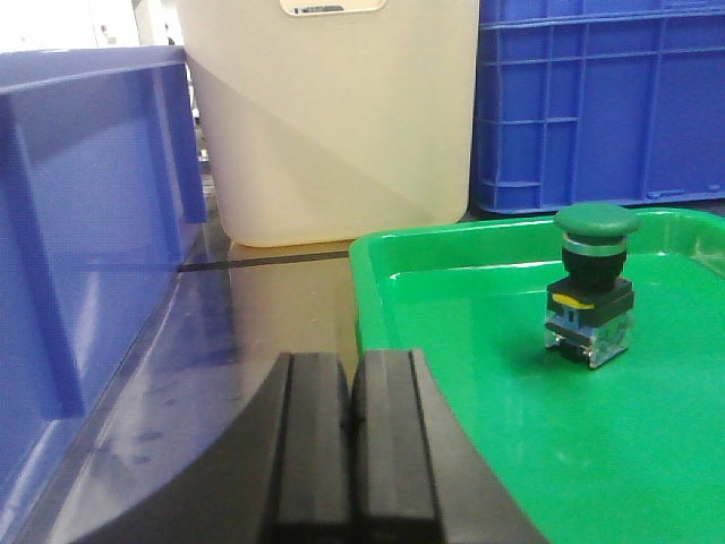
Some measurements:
Query: Relative to the camera, is the spot at (445, 279) nearer than the spot at (190, 181)? Return JSON.
Result: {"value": true}
Query: If I drew a straight line from the spot at (287, 152) to the spot at (457, 400), how long would it be (centimetres)? Return JSON.
Result: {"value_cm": 25.6}
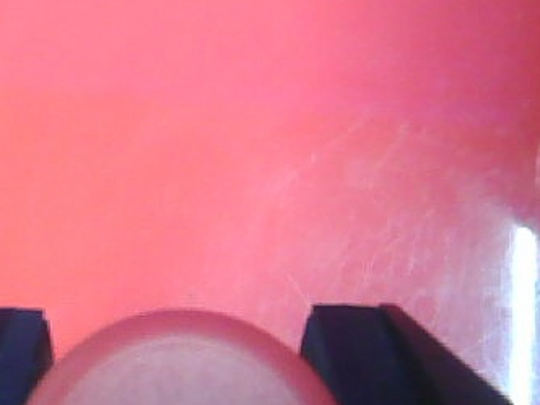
Query: Relative to the camera, is the spot at (249, 391) nearer than the spot at (345, 239)? Return JSON.
Result: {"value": true}
Query: If I drew a straight line from the spot at (472, 165) to the spot at (387, 108), how long would it be (centimetres)? Return JSON.
Result: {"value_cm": 2.4}
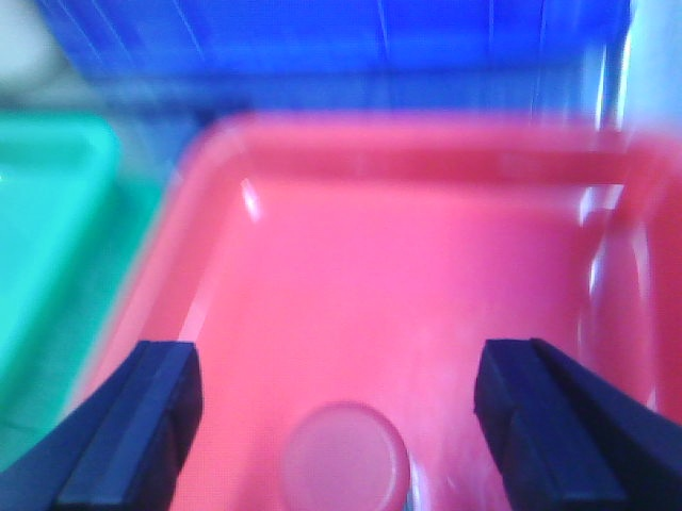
Query: Relative to the camera, is the spot at (648, 108) nearer than the spot at (313, 75)? Return JSON.
Result: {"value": true}
Query: If I drew a straight line from the spot at (377, 26) to the spot at (313, 75), how long would it be (centimetres)? Return JSON.
Result: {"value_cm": 5.7}
